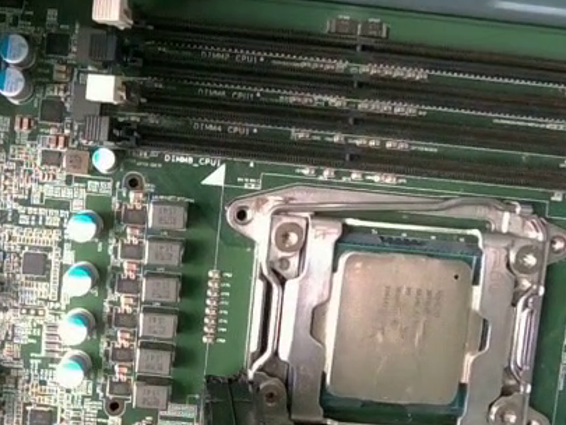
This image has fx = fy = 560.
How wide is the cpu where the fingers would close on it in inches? 1.6 in
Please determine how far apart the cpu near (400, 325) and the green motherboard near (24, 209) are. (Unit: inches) 4.5 in
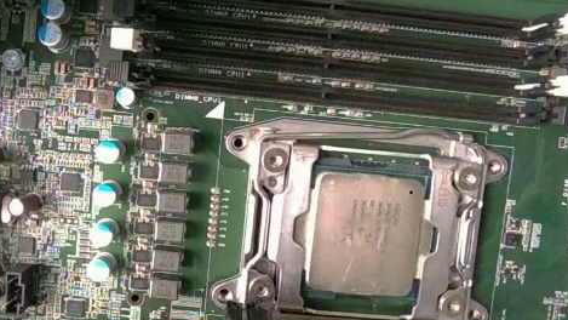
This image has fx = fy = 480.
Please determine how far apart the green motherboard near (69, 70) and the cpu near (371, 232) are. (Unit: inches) 4.8 in
